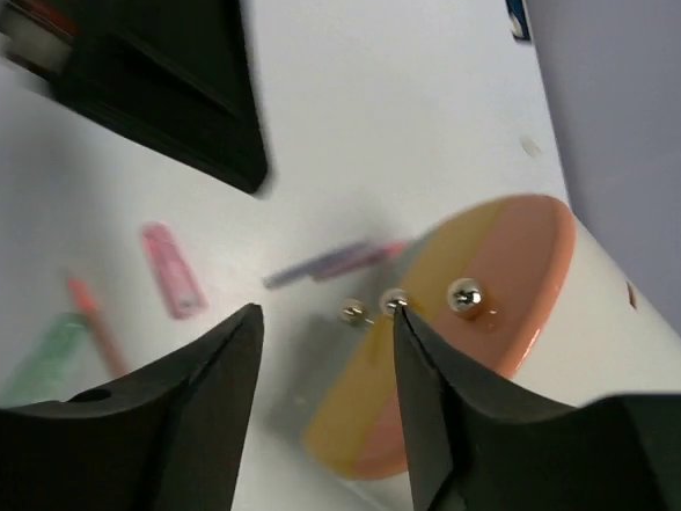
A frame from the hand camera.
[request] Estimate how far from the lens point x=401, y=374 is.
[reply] The camera is 12.7 cm from point x=401, y=374.
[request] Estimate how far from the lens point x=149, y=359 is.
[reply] The camera is 37.5 cm from point x=149, y=359.
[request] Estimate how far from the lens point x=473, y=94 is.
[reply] The camera is 57.4 cm from point x=473, y=94.
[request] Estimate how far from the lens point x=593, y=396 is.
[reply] The camera is 21.8 cm from point x=593, y=396.
